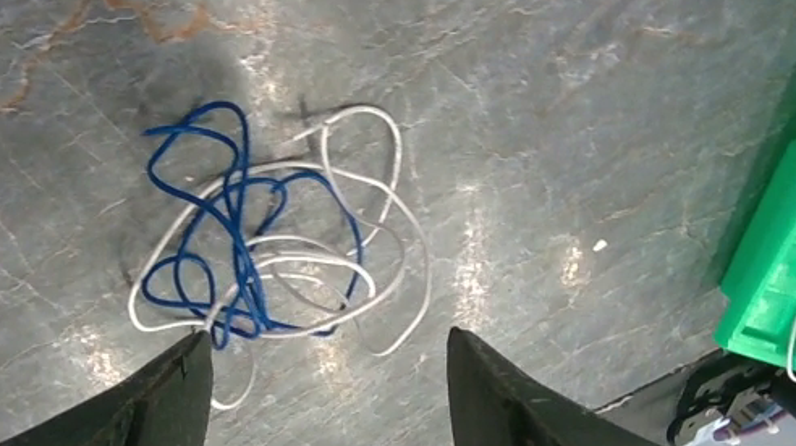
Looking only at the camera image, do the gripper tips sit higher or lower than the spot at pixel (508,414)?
higher
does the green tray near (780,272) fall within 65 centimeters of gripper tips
yep
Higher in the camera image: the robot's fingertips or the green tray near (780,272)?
the green tray near (780,272)
